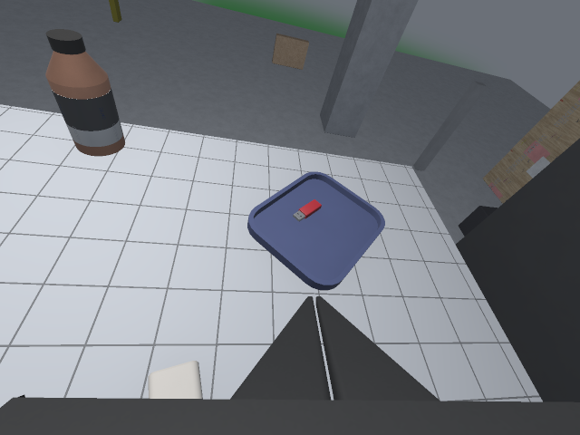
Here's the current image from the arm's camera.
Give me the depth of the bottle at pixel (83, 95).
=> 30.3 cm.
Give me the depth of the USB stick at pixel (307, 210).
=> 36.6 cm.
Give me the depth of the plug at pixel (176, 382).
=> 20.1 cm.
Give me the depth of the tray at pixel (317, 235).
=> 35.3 cm.
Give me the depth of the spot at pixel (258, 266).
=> 30.7 cm.
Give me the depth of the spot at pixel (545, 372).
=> 53.3 cm.
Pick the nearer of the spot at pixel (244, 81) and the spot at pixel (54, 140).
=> The spot at pixel (54, 140).
